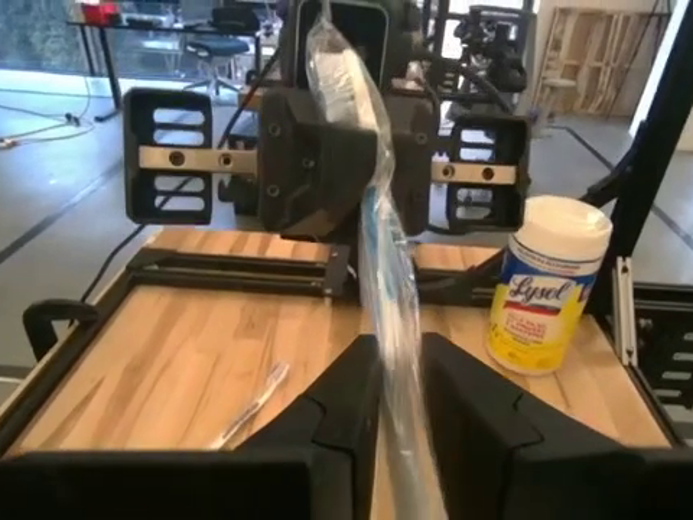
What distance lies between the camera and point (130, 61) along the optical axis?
471.0cm

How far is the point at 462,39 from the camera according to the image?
254.1 centimetres

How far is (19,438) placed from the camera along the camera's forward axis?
0.504m

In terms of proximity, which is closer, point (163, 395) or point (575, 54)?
point (163, 395)

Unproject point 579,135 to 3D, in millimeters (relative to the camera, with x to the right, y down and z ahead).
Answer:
(2216, -1187, 4366)

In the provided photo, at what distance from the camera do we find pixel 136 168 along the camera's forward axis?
0.643ft

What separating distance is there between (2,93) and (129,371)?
5.689 metres

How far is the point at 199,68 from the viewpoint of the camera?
4711 mm

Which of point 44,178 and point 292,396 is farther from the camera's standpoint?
point 44,178

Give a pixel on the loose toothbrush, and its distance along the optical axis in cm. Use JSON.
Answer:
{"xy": [264, 395], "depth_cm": 56.7}

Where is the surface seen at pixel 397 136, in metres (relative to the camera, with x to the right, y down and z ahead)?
(0.021, -0.051, 0.194)

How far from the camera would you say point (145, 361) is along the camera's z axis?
0.607m

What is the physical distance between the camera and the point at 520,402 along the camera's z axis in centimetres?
7.0

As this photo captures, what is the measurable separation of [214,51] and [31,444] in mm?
4563

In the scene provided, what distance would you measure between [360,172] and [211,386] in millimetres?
500

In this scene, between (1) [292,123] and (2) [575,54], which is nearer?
(1) [292,123]

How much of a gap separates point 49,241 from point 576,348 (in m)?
2.720

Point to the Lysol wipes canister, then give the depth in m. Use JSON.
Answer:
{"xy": [547, 286], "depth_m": 0.528}

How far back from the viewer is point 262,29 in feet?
13.355

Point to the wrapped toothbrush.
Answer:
[378, 282]
